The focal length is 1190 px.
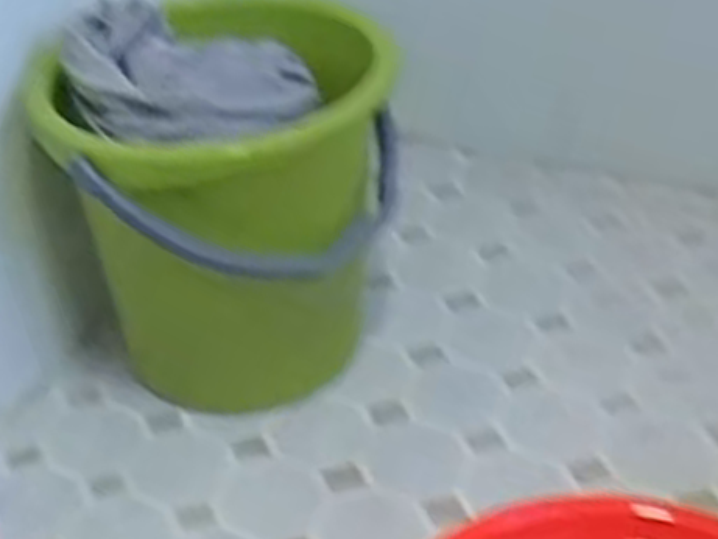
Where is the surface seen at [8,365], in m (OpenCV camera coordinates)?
(-0.346, 0.094, 1.149)

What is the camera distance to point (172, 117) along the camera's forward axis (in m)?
1.011

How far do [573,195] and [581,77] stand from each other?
0.226 m

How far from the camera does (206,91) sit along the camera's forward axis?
1051 millimetres

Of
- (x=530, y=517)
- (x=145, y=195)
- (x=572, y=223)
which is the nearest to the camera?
(x=530, y=517)

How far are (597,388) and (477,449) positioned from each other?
146 millimetres

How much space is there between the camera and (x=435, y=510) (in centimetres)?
103.4

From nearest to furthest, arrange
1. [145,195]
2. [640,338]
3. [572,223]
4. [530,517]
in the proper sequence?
[530,517] → [145,195] → [640,338] → [572,223]

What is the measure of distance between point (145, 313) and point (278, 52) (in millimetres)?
270

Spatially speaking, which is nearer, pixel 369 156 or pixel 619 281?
pixel 369 156

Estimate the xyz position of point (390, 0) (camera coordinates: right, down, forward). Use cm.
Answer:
(4.0, -35.8, 161.4)

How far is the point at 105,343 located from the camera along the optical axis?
1.184 meters

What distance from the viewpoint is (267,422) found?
1.135 meters

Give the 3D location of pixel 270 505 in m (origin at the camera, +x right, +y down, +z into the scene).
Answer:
(-0.078, 0.208, 1.037)

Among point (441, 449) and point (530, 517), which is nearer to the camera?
point (530, 517)

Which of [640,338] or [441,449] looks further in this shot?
[640,338]

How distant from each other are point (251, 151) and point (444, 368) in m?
0.360

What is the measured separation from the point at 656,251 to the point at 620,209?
95mm

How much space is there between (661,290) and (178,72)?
561mm

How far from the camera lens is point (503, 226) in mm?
1392

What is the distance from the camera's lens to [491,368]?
1.198 meters

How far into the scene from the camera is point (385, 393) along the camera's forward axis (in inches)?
45.99

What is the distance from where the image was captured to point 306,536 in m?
1.011
